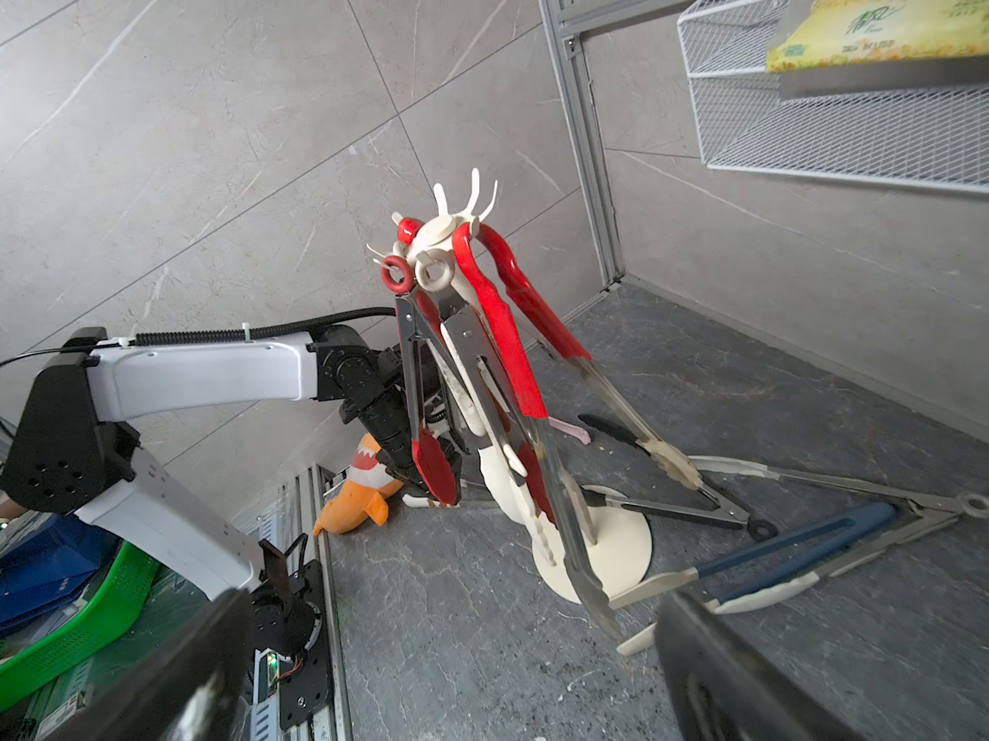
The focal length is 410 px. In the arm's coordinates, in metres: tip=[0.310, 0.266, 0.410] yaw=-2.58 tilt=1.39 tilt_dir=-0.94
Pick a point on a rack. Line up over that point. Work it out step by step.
Rack: at (921, 152)
Where the gripper would land: below the image
Offset right in the image ≈ 0.310 m
Offset up in the image ≈ 0.275 m
Image right, in the arm's axes = (cos(yaw), sin(yaw)) = (cos(-2.58), sin(-2.58)) = (-0.846, -0.533)
Image up, in the arm's axes = (-sin(yaw), cos(yaw)) = (0.533, -0.846)
Move = offset right × image right + offset up × image up = 0.310 × (-0.846, -0.533) + 0.275 × (0.533, -0.846) = (-0.116, -0.398) m
Goal = tip + move = (0.310, 0.266) + (-0.116, -0.398) = (0.194, -0.132) m
Distance to move = √((-0.116)² + (-0.398)²) = 0.415 m
Already lined up (within 0.02 m)? 0.415 ≥ 0.02, so no
